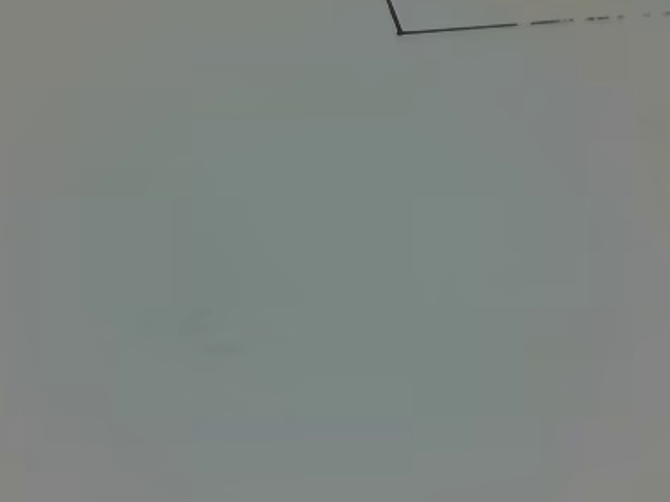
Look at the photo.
Is the surface at column 468, row 83 farther from the camera than the surface at column 632, row 397, or is it the other way around?
1. the surface at column 468, row 83 2. the surface at column 632, row 397
1
Is the surface at column 499, row 78 farther from the camera than the surface at column 154, row 218, or is it the other way around?
1. the surface at column 154, row 218 2. the surface at column 499, row 78
2
Is the surface at column 377, row 332 farther from the camera than the surface at column 239, row 114, or is it the other way around?
1. the surface at column 239, row 114 2. the surface at column 377, row 332
1
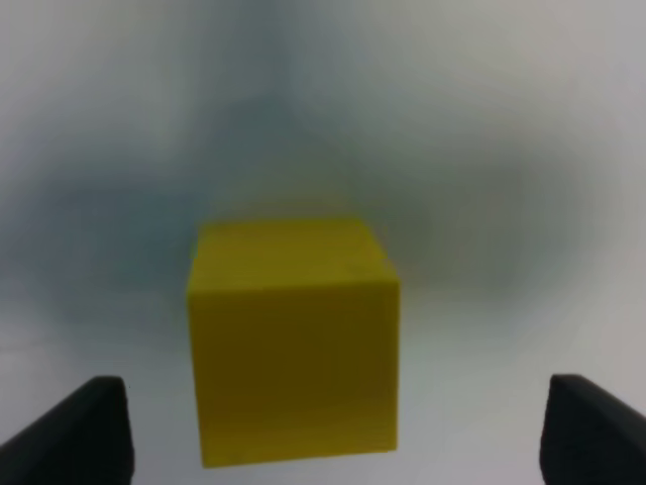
Is the surface at column 291, row 296 farther from the camera than the surface at column 412, row 361, or is it the other way around?
1. the surface at column 412, row 361 2. the surface at column 291, row 296
1
Is the surface at column 101, row 47 farther from the camera than the surface at column 601, row 286, or is it the other way around?
1. the surface at column 101, row 47 2. the surface at column 601, row 286
2
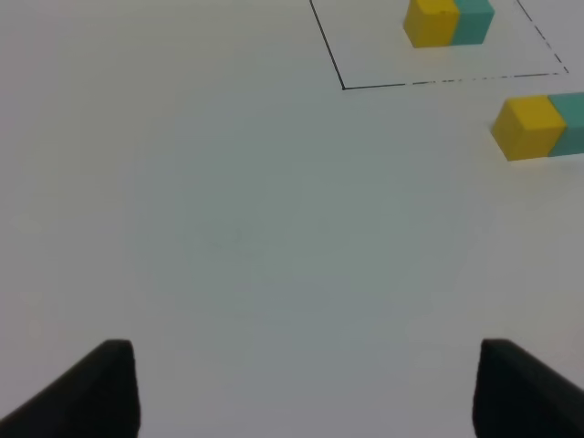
Is the surface at column 278, row 125 farther from the camera than the surface at column 146, row 305, or is it the other way around?
1. the surface at column 146, row 305 2. the surface at column 278, row 125
2
Is the surface at column 78, row 352 farther from the camera than the surface at column 96, row 109, or is it the other way around?
1. the surface at column 96, row 109 2. the surface at column 78, row 352
1
